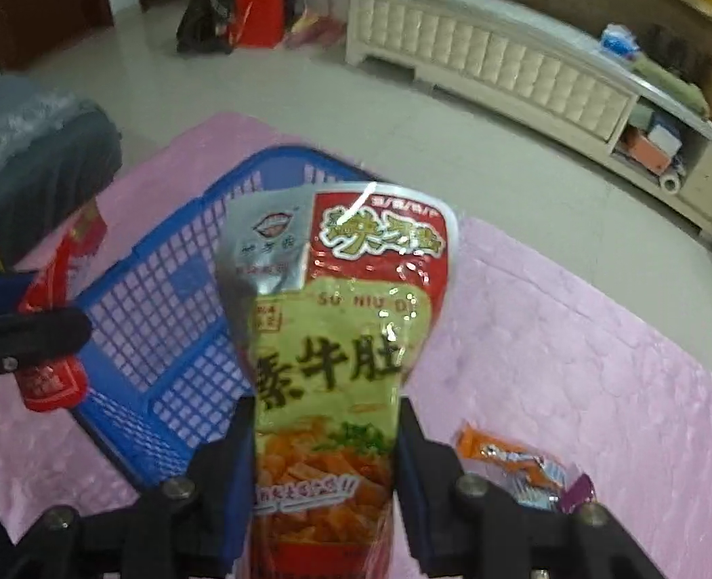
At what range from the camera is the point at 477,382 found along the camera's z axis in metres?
0.365

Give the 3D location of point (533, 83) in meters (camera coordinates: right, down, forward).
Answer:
(0.652, -0.742, 1.271)

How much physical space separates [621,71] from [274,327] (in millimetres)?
1500

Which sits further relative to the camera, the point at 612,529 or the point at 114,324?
the point at 114,324

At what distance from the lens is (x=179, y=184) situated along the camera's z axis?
483 millimetres

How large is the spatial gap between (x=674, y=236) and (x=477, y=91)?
3.046ft

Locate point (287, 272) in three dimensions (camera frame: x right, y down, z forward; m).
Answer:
(-0.022, -0.005, 0.135)

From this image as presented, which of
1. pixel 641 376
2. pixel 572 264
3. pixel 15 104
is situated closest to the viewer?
pixel 641 376

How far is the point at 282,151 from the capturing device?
33.5cm

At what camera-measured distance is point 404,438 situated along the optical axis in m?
0.106

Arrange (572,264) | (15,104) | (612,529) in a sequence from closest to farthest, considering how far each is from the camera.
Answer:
(612,529) → (15,104) → (572,264)

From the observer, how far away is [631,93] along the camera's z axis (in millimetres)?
1071

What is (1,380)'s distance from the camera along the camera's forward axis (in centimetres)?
30.9

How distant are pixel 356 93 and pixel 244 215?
4.942 feet

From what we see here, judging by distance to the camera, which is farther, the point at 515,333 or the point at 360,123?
the point at 360,123

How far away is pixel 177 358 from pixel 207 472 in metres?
0.289

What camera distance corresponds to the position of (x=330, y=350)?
122 mm

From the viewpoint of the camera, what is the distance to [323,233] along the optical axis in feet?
0.472

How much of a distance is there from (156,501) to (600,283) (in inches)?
48.20

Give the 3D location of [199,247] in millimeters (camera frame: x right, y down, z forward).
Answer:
(-127, -35, 321)

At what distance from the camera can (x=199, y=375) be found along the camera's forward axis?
1.126ft

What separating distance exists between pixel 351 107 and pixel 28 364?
1.472 metres

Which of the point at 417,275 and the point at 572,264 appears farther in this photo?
the point at 572,264
